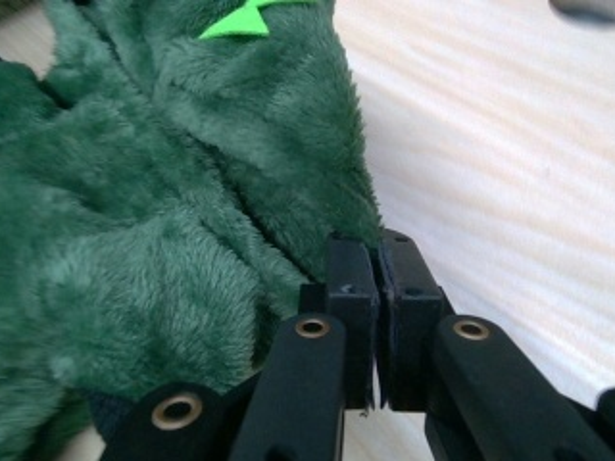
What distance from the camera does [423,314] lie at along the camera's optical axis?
73 millimetres

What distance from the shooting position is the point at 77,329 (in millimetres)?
100

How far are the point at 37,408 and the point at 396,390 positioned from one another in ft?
0.356

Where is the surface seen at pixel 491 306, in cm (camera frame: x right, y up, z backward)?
(6.9, -2.9, -15.4)

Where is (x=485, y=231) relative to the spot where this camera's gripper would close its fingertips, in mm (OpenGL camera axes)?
(60, 6, -58)

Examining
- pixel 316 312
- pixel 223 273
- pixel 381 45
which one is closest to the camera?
pixel 316 312

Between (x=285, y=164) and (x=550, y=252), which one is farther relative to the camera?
(x=550, y=252)

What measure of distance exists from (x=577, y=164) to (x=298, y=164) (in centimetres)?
15.0

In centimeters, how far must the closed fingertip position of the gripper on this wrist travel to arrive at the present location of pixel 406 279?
3.3

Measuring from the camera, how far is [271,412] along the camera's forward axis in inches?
2.07

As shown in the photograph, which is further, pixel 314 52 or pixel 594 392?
pixel 594 392

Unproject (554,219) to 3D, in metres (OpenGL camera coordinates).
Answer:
(0.102, 0.004, -0.168)

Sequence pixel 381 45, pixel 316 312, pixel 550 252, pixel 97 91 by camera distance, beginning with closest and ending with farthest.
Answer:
pixel 316 312 < pixel 97 91 < pixel 550 252 < pixel 381 45

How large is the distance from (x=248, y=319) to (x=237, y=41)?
64 mm

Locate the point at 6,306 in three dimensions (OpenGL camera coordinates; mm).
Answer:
(-84, -21, -120)

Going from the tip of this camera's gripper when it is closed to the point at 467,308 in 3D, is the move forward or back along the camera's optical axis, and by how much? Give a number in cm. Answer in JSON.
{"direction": "forward", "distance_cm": 4.3}

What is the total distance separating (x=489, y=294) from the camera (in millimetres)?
156

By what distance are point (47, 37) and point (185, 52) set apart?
23.9 cm

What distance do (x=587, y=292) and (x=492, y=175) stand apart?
61 mm

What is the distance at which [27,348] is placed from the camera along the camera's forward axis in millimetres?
123

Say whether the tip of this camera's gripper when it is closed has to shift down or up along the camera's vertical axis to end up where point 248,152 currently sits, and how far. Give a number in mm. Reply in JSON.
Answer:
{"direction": "up", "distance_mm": 24}

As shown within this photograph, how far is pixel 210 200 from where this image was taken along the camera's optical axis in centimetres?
10.9

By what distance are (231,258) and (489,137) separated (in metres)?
0.146

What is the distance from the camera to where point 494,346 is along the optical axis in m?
0.065

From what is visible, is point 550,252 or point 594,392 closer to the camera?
point 594,392

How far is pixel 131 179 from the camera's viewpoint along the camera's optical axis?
0.385 ft

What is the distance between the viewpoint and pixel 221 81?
9.4 cm
